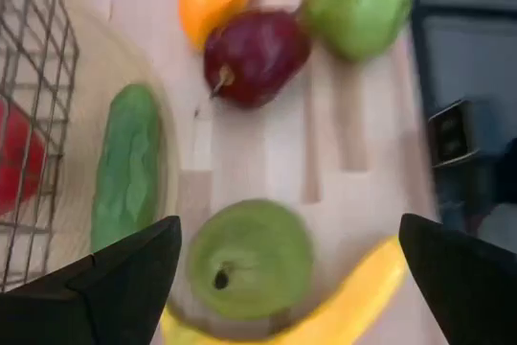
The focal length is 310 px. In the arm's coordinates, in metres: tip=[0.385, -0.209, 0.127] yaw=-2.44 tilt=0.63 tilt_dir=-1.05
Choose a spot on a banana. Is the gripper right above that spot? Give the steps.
Banana: pixel (337, 307)
Spot straight below the gripper: (266, 241)
Offset right in the image: about 0.050 m
Offset up in the image: about -0.040 m
Image right, in the arm's axes = (cos(yaw), sin(yaw)) = (cos(-2.44), sin(-2.44)) = (-0.764, -0.645)
Image up, in the arm's axes = (-sin(yaw), cos(yaw)) = (0.645, -0.764)
Move = offset right * image right + offset up * image up = 0.050 * (-0.764, -0.645) + (-0.040) * (0.645, -0.764) = (-0.064, -0.002) m
New position = tip + move = (0.385, -0.209) + (-0.064, -0.002) = (0.321, -0.211) m
Length of the move = sqrt((-0.064)^2 + (-0.002)^2) = 0.064 m
Lined up (within 0.02 m)? 0.064 >= 0.02, so no
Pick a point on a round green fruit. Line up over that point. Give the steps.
Round green fruit: pixel (251, 259)
Spot straight below the gripper: (266, 241)
Offset right in the image: about -0.008 m
Offset up in the image: about -0.010 m
Image right, in the arm's axes = (cos(yaw), sin(yaw)) = (cos(-2.44), sin(-2.44)) = (-0.764, -0.645)
Image up, in the arm's axes = (-sin(yaw), cos(yaw)) = (0.645, -0.764)
Move = offset right * image right + offset up * image up = -0.008 * (-0.764, -0.645) + (-0.010) * (0.645, -0.764) = (0.000, 0.013) m
New position = tip + move = (0.385, -0.209) + (0.000, 0.013) = (0.385, -0.196) m
Length of the move = sqrt(0.000^2 + 0.013^2) = 0.013 m
Lined up to begin with (within 0.02 m)? 0.013 < 0.02, so yes
